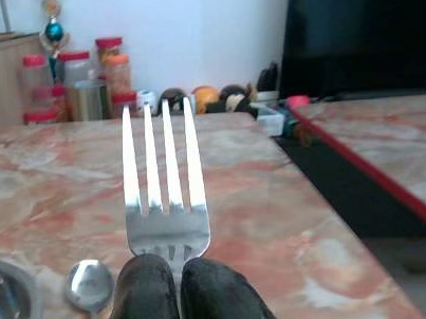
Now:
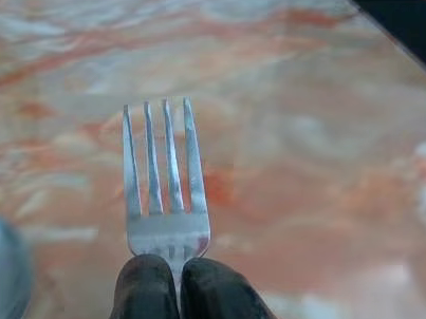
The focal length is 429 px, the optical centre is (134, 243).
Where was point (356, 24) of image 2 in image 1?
[286, 169]
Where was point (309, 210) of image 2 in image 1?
[241, 259]
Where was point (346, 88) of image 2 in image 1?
[273, 204]
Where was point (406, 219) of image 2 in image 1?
[287, 261]
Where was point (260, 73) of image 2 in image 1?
[227, 197]
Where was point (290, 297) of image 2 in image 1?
hidden
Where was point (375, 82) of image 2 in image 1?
[290, 201]
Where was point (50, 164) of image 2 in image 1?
[114, 243]
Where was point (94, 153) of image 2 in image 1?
hidden
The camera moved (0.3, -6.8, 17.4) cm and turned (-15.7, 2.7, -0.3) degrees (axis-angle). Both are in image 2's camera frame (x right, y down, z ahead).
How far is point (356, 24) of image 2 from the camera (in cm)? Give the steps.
Match in image 1: (286, 169)
Lens distortion: small
With the camera's turn undone = (286, 169) rotated by (15.7, -2.7, 0.3) degrees = (277, 42)
Shift in x = 277 - 356 = -79 px
Pixels from centre = 277 - 134 = 143 px
Depth = (focal length * move right - pixels from centre * move ahead) / shift = (429 * 0.3 - 143 * 17.4) / (-79) = (128.7 - 2488.2) / (-79) = -2359.5 / (-79) = 29.9 cm
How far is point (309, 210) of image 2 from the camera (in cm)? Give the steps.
Match in image 1: (241, 259)
Lens distortion: small
With the camera's turn undone = (241, 259) rotated by (15.7, -2.7, 0.3) degrees = (223, 140)
Shift in x = 223 - 309 = -86 px
Pixels from centre = 223 - 134 = 89 px
Depth = (focal length * move right - pixels from centre * move ahead) / shift = (429 * 0.3 - 89 * 17.4) / (-86) = (128.7 - 1548.6) / (-86) = -1419.9 / (-86) = 16.5 cm
